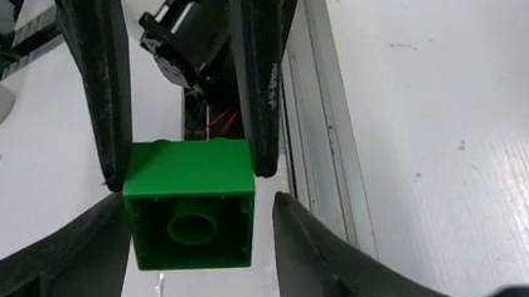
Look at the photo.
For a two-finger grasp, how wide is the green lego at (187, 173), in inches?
Maybe 1.3 inches.
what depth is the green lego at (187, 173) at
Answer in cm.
12.6 centimetres or so.
